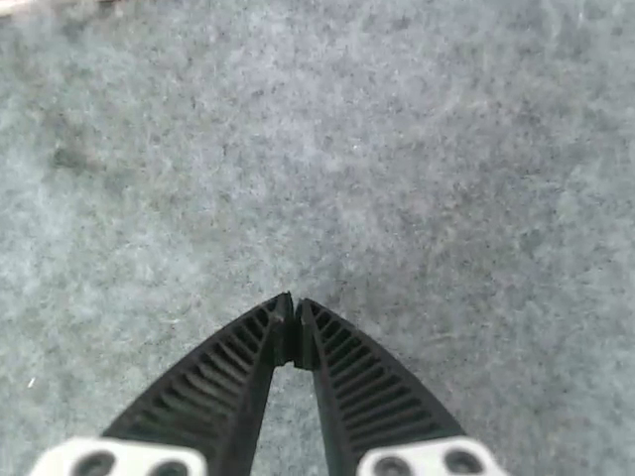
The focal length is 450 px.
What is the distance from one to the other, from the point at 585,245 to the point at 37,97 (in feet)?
0.59

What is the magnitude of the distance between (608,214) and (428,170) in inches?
2.28

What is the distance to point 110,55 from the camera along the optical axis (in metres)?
0.15

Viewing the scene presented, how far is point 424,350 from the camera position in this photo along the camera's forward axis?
5.38 inches

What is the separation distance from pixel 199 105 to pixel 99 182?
0.131 ft

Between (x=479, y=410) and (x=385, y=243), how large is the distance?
0.06 m

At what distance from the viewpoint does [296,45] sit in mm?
147

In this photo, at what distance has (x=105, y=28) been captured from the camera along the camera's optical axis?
0.15 metres

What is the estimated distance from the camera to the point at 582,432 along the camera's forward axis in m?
0.13

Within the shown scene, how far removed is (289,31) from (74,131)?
76 mm

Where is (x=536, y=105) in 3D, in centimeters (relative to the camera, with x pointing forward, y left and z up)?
(14.4, -6.7, 4.3)

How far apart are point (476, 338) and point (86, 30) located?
0.524ft

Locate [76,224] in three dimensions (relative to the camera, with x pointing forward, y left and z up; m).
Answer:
(0.141, 0.078, 0.004)

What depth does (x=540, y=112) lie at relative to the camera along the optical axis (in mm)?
144

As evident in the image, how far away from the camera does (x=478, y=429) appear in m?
0.13

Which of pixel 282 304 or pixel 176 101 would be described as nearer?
pixel 282 304

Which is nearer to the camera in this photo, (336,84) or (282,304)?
(282,304)

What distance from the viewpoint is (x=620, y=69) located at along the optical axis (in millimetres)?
145

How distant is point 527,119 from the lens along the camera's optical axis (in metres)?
0.14

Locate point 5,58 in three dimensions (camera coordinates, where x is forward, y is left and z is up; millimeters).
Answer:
(147, 106, 60)
